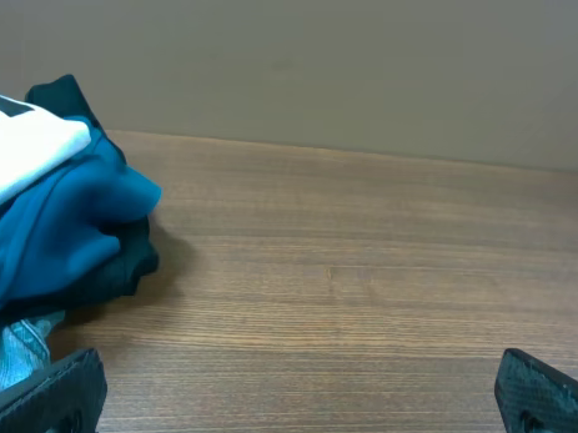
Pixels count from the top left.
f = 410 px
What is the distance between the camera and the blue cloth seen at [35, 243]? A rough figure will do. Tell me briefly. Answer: 23 centimeters, roughly.
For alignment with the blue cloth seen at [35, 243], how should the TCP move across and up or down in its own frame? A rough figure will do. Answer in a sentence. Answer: Move the gripper 16 centimeters to the left and 4 centimeters down.
